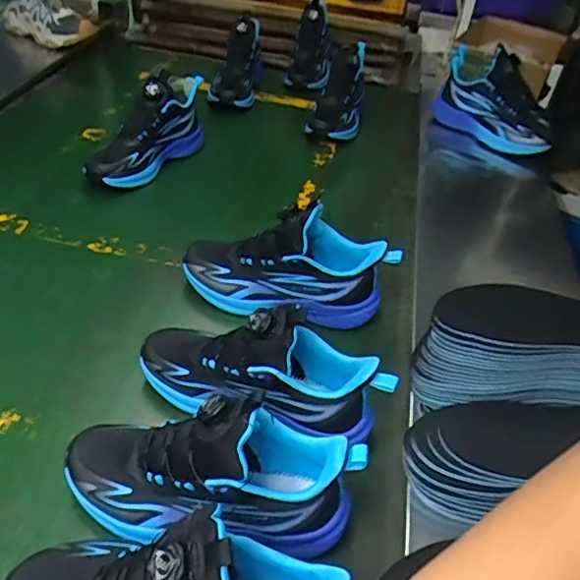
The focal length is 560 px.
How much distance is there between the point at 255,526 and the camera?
18.18 inches

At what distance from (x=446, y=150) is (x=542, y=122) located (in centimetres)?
17.3

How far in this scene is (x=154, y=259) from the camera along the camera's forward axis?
0.772m

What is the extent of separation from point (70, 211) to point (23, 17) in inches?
24.94

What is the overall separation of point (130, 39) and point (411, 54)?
689 millimetres

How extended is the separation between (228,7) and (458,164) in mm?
640

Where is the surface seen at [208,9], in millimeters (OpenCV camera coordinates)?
(-190, -658, 1316)

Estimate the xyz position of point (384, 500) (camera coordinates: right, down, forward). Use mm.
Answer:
(92, 205, 545)

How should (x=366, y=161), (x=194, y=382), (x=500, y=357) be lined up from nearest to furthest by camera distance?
(x=500, y=357) → (x=194, y=382) → (x=366, y=161)

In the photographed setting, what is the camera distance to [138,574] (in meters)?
0.377

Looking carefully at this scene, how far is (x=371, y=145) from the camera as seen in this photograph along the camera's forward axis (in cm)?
127.8

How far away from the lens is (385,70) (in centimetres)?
130.5

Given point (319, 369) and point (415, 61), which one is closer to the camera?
point (319, 369)

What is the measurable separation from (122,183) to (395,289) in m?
0.436

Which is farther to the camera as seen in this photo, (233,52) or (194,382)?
(233,52)

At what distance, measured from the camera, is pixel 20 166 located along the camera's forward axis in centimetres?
112.8

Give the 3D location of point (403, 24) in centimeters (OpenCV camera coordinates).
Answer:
(26.4, -61.8, 130.5)

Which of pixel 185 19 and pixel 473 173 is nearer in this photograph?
pixel 473 173

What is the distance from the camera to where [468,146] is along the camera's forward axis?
105.4cm

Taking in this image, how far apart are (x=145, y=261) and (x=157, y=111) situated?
266 mm

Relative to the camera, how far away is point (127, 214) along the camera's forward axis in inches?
33.16

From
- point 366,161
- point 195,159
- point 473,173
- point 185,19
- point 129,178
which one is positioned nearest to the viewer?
point 129,178

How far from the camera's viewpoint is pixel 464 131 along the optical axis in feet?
3.420
